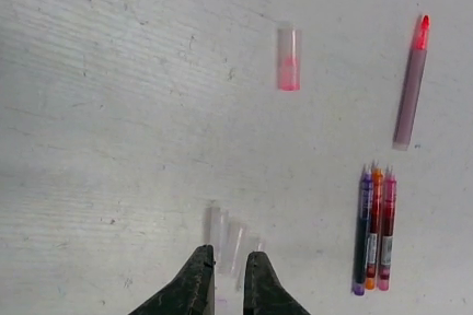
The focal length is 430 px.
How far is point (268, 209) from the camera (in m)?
0.32
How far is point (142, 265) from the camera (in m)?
0.28
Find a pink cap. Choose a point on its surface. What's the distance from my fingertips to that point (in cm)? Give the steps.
Where the fingertips would meet: pixel (234, 260), depth: about 14.9 cm
Pink cap: pixel (288, 35), depth: about 28.3 cm
Ahead = object depth - fingertip depth = 28.3 - 14.9 = 13.4 cm
Right of the fingertips: about 3.1 cm
Down from the fingertips: about -13.3 cm
Total distance = sqrt(ahead^2 + right^2 + down^2) = sqrt(13.4^2 + 3.1^2 + (-13.3)^2) = 19.1 cm
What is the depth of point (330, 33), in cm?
29.9
